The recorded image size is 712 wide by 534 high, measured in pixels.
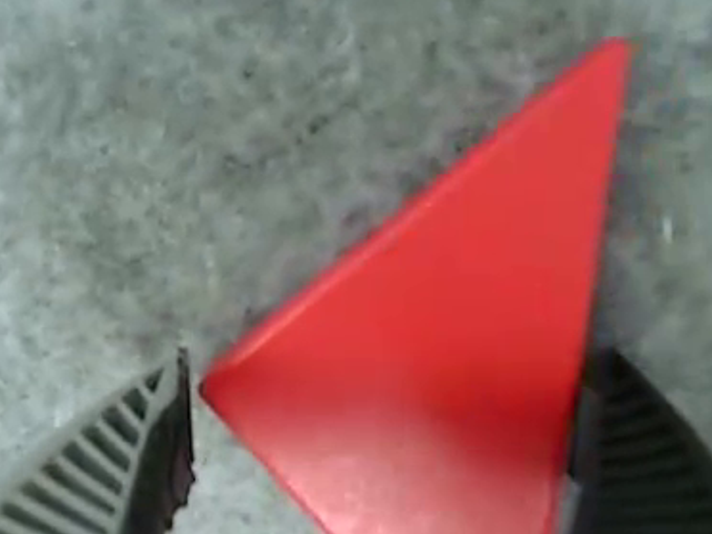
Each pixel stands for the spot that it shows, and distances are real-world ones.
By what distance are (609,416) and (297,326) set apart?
39 mm

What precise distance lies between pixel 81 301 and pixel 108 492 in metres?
0.031

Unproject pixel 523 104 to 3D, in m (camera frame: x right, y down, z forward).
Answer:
(0.020, -0.020, 0.107)

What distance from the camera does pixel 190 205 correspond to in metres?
0.112

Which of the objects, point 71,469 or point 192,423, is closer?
point 71,469

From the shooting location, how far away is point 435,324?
0.345 feet

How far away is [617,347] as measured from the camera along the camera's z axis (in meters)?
0.115

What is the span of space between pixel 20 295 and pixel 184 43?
0.041m

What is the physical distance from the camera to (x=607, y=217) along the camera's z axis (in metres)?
0.110

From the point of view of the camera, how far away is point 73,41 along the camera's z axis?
10.8 cm

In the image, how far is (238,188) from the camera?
112 millimetres

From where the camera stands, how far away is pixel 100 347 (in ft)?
0.384

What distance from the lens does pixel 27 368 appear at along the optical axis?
4.65 inches

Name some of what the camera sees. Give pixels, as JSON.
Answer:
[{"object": "red triangle", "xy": [439, 458]}]

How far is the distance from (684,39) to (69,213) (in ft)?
0.259

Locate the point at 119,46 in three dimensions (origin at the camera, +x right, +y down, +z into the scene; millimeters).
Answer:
(-30, -28, 108)
